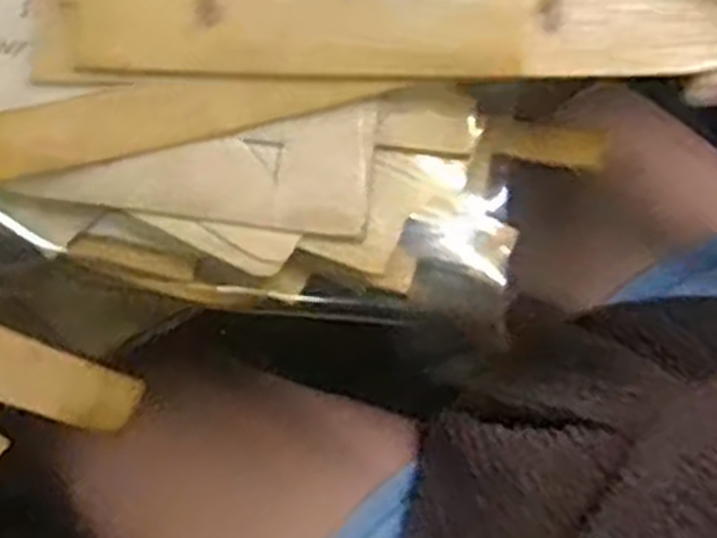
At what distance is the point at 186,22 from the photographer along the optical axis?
1.181ft

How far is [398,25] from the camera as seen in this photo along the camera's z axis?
1.207 ft

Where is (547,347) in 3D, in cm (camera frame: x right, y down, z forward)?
(9.1, 3.7, 50.9)

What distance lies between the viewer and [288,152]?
0.362 m

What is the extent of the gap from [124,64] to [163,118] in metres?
0.026

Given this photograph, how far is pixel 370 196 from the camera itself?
1.197 ft

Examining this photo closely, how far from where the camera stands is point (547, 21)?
0.366 meters

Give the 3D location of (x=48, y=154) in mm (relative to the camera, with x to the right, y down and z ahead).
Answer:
(-113, -41, 343)

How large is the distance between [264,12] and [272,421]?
9.46 inches

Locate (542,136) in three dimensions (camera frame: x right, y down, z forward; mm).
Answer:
(71, -53, 398)

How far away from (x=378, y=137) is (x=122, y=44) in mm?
103

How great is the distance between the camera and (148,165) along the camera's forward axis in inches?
13.90

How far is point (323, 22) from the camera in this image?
1.202 feet

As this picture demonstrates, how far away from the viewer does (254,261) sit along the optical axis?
354 millimetres

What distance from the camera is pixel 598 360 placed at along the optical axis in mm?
473
